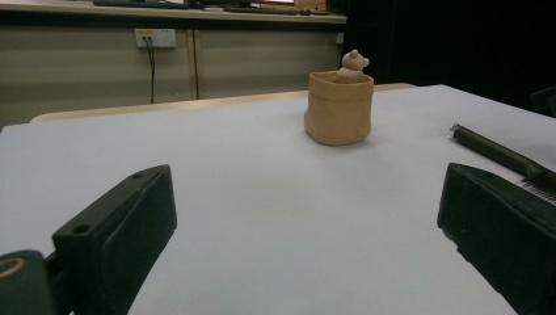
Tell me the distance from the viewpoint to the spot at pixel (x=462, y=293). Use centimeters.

The spot at pixel (x=462, y=293) sits about 18.1cm away.

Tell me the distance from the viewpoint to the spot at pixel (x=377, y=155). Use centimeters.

The spot at pixel (x=377, y=155) sits about 33.7cm away.

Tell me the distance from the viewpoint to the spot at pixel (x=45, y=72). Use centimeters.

The spot at pixel (x=45, y=72) sits about 116.9cm away.

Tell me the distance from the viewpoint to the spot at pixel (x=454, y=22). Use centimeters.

The spot at pixel (x=454, y=22) sits about 102.7cm away.

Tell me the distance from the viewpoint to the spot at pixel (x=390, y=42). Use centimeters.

The spot at pixel (x=390, y=42) sits about 127.5cm away.

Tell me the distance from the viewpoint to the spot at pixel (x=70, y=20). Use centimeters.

The spot at pixel (x=70, y=20) sits about 112.0cm away.

